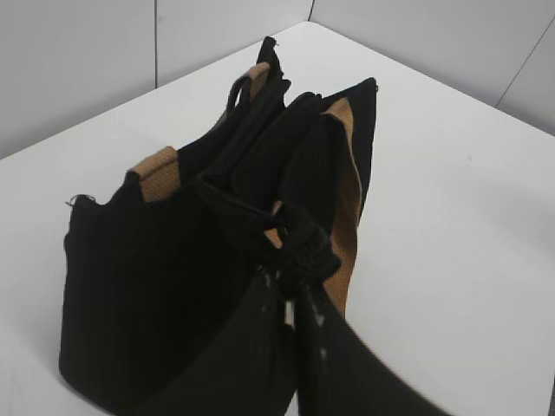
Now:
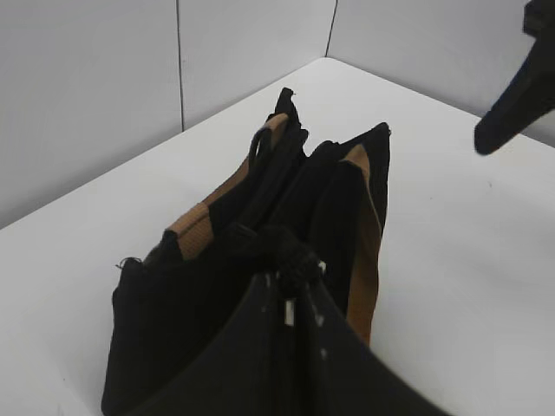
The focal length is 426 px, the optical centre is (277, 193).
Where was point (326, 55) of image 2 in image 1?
[309, 18]
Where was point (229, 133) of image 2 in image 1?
[205, 94]
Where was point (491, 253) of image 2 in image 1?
[467, 224]
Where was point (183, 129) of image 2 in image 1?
[156, 86]
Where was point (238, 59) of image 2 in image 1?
[216, 14]
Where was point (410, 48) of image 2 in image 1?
[396, 16]
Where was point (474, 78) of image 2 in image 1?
[459, 50]
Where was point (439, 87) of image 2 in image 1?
[422, 59]
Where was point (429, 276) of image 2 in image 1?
[406, 245]
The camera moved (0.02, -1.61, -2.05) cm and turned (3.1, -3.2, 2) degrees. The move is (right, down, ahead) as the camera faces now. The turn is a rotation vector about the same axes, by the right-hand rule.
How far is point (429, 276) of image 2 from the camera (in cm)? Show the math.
In image 1: (406, 245)
Lens distortion: small
Corrected for the turn = (406, 245) rotated by (-3.1, 3.2, -2) degrees = (436, 265)
Shift in y = 265 - 276 = -11 px
Pixels from centre = 265 - 193 = 72 px
Depth = (focal length * move down - pixels from centre * move ahead) / shift = (426 * (-1.61) - 72 * (-2.05)) / (-11) = (-685.86 - (-147.6)) / (-11) = -538.26 / (-11) = 48.9 cm
